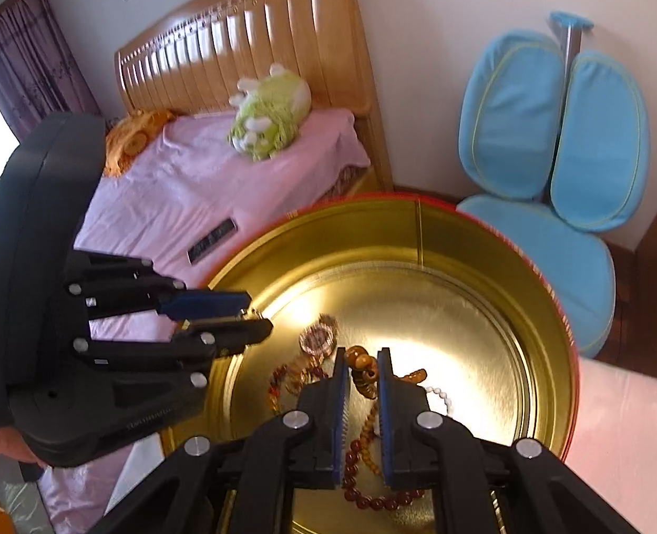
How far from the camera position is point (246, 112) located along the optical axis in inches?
31.66

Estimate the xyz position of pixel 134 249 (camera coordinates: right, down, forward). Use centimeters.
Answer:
(-61.0, -5.8, 87.4)

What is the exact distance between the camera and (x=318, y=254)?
29.4 cm

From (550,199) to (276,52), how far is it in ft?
3.198

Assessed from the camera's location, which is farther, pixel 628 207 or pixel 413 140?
pixel 413 140

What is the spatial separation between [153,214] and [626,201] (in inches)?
50.87

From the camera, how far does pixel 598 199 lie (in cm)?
49.2

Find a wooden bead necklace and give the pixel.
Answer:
(362,366)

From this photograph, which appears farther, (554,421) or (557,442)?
(554,421)

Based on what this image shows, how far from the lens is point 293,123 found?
0.850 m

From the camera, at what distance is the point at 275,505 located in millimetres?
50

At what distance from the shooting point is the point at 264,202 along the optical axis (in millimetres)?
774

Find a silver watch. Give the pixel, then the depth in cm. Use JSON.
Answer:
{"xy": [318, 339], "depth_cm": 26.0}

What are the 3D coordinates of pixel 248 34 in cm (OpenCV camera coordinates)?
(-31.9, -84.2, 92.7)

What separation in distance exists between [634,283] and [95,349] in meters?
1.345

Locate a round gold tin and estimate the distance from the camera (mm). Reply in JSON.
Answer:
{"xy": [468, 242], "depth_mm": 231}

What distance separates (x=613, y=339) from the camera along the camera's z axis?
2.375 ft

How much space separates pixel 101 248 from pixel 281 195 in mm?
743

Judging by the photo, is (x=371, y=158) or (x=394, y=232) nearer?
(x=394, y=232)

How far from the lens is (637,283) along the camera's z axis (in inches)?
29.04
